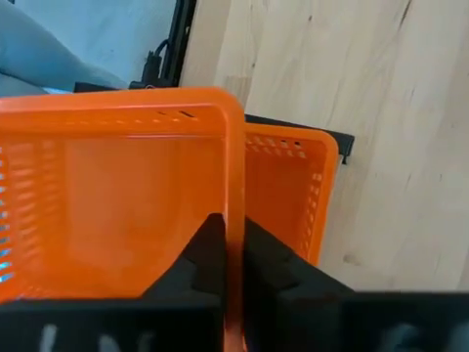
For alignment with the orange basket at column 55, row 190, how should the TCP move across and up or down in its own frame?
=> Left: 4.2in, down: 1.2in.
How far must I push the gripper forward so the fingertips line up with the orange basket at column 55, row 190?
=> 4.1in.
